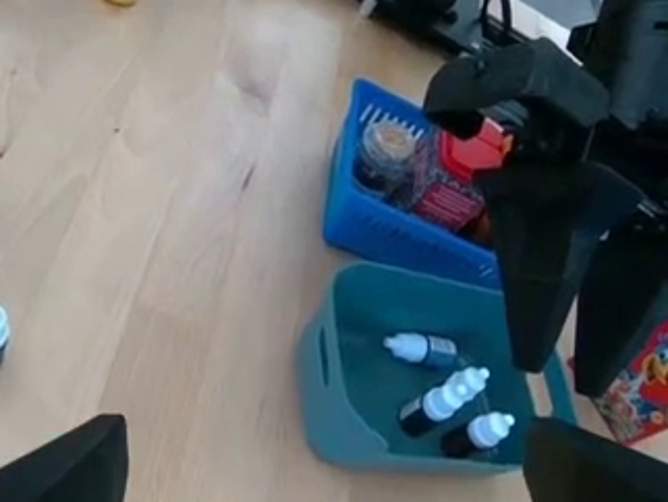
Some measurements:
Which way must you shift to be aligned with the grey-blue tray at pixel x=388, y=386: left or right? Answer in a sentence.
Compared with the jaws, the grey-blue tray at pixel x=388, y=386 is off to the right.
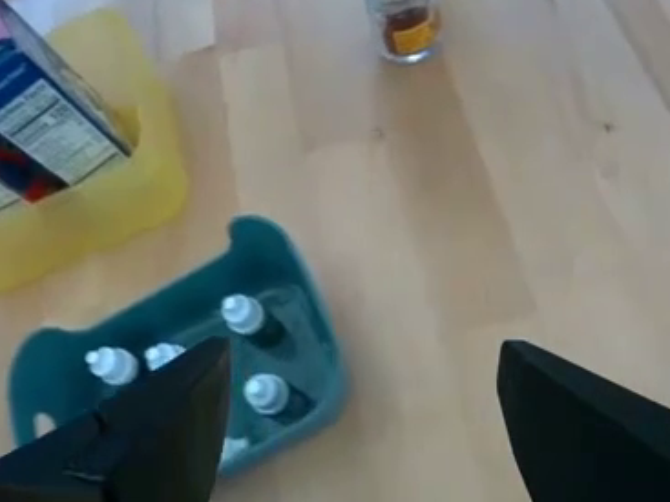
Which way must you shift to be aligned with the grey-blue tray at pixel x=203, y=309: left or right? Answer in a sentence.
Compared with the jaws, the grey-blue tray at pixel x=203, y=309 is off to the left.
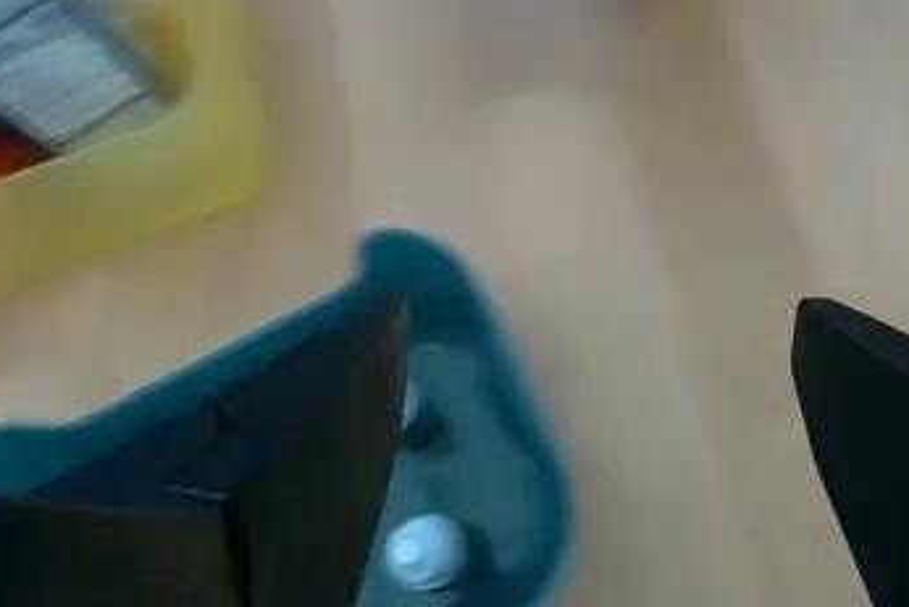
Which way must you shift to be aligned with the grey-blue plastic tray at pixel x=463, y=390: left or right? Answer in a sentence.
Compared with the jaws, the grey-blue plastic tray at pixel x=463, y=390 is off to the left.
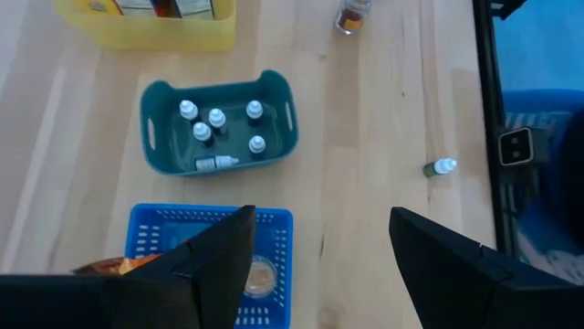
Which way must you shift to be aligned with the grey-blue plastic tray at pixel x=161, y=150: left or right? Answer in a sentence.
Compared with the jaws, the grey-blue plastic tray at pixel x=161, y=150 is off to the left.
